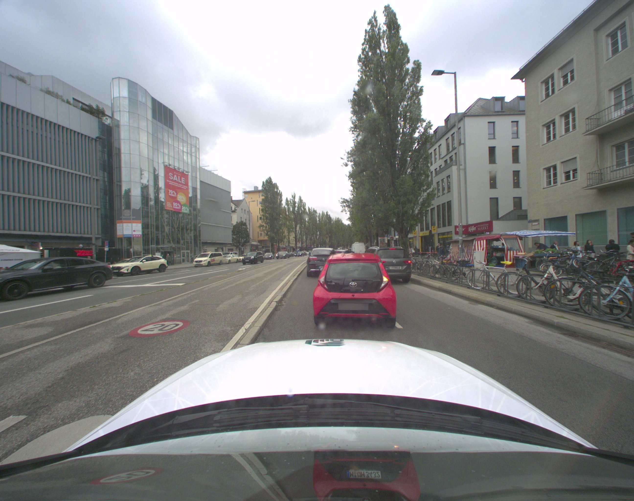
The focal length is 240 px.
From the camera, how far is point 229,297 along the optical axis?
728 cm

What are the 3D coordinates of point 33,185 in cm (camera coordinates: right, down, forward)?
(-3240, -711, 2671)

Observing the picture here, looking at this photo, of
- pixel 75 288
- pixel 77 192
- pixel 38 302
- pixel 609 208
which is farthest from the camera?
pixel 77 192

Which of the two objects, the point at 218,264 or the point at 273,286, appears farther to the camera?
the point at 218,264

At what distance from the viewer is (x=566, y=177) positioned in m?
19.9

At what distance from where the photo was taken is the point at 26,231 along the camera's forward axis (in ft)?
86.1

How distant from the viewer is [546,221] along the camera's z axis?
2144 centimetres

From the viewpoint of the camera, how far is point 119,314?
558 cm

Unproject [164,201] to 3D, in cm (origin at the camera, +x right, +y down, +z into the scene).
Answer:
(-2416, -724, 3656)

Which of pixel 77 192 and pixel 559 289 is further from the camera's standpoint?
pixel 77 192

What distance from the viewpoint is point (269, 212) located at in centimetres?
7304

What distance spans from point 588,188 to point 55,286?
32.1m

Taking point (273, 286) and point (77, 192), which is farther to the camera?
point (77, 192)

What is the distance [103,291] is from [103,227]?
3112 cm

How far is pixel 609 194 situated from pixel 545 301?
758 inches

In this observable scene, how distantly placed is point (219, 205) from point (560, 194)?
5957 centimetres

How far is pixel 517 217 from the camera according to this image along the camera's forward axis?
28.2 meters

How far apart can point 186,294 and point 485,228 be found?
106 feet

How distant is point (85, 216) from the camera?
3120 centimetres

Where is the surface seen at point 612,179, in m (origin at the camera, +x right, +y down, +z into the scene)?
(20.46, -4.82, 16.69)

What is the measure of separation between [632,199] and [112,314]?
27.5 m

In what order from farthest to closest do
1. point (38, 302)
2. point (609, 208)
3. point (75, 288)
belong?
point (609, 208), point (75, 288), point (38, 302)

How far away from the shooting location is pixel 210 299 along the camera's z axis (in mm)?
7186
